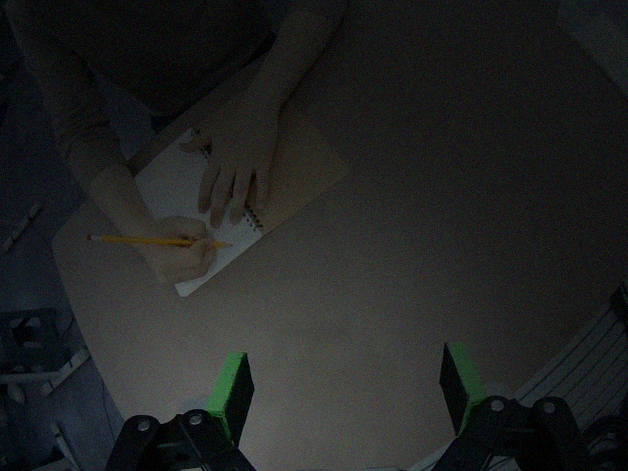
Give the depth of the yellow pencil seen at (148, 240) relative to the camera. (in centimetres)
Approximately 39.4 centimetres.

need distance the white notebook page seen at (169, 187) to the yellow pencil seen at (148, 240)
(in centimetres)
Roughly 12.3 centimetres.

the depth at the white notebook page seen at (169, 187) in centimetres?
Depth: 48.9 centimetres.

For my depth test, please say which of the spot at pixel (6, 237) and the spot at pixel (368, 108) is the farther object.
The spot at pixel (6, 237) is the farther one.

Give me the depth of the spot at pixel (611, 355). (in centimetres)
About 45.1 centimetres from the camera.

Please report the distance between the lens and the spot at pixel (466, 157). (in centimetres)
I'd estimate 42.1 centimetres.

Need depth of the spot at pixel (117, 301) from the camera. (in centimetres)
The camera is 48.1 centimetres from the spot at pixel (117, 301).

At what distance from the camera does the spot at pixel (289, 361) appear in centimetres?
That's 42.0 centimetres.

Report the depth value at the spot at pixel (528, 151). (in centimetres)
Around 40.6 centimetres.

